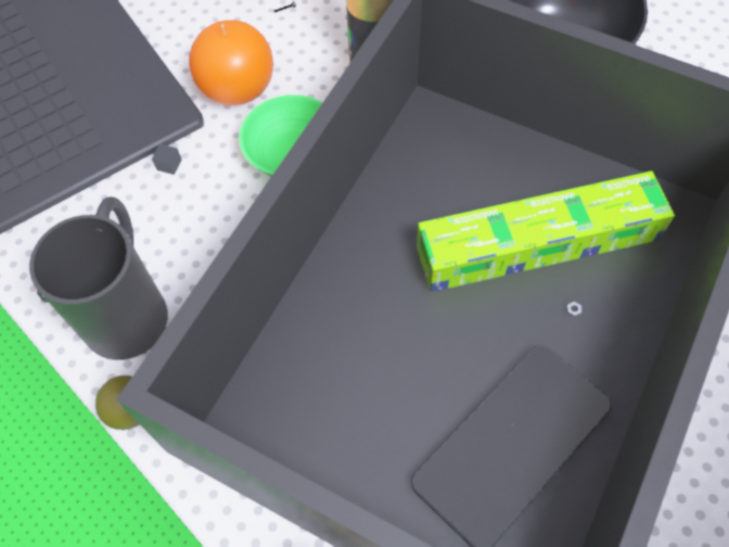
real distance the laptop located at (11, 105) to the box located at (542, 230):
48 cm.
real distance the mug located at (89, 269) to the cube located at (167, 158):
13 cm.
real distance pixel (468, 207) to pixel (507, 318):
10 cm.
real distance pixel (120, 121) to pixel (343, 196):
22 cm.
